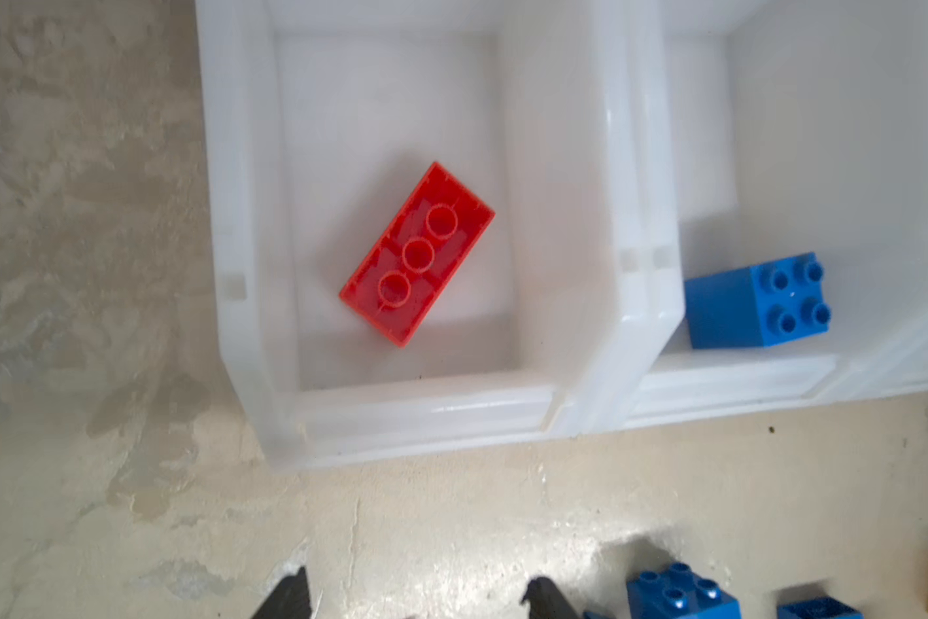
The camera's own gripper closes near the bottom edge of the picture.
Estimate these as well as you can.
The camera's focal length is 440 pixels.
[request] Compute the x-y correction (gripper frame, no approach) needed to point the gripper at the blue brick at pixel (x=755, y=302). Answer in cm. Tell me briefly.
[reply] Shift 13.7 cm right and 2.6 cm up.
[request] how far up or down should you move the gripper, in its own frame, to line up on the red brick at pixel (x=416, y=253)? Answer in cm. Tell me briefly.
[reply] The gripper should go 4.4 cm up.
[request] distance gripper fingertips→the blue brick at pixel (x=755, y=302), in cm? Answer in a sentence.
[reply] Distance from the claw tips to the blue brick at pixel (x=755, y=302) is estimated at 17.4 cm.
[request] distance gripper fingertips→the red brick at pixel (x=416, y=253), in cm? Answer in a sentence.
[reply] Distance from the claw tips to the red brick at pixel (x=416, y=253) is estimated at 11.7 cm.
